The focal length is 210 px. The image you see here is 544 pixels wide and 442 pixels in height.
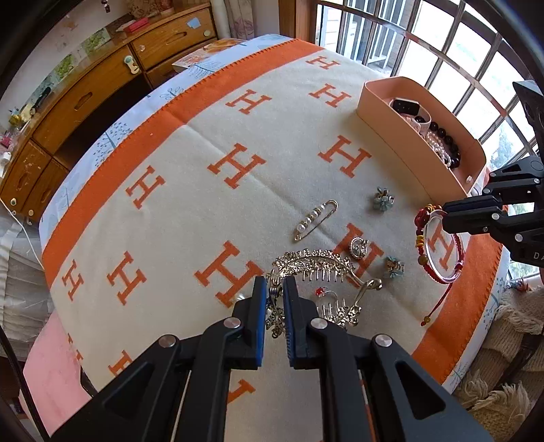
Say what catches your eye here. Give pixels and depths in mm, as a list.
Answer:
- gold hair comb [312,269]: 141 mm

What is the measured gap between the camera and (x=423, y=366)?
13.7cm

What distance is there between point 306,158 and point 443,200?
16.4 cm

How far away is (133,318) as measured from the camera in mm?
168

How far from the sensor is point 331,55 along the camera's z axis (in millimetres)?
281

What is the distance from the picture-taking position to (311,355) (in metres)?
0.066

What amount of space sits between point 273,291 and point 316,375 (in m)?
0.097

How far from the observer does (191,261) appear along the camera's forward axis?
0.601 feet

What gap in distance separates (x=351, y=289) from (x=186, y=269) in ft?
0.490

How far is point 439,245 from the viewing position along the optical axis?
0.173 m

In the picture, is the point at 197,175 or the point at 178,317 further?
the point at 197,175

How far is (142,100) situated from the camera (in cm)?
27.3

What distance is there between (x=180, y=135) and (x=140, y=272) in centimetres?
17.3

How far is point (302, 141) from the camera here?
0.707 ft

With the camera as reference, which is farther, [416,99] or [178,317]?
[416,99]

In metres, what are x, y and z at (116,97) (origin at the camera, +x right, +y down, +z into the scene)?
(-0.592, -0.508, 0.510)

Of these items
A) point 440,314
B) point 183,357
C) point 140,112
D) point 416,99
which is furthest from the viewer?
point 140,112

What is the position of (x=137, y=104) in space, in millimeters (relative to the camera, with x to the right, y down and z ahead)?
(-243, -228, 271)
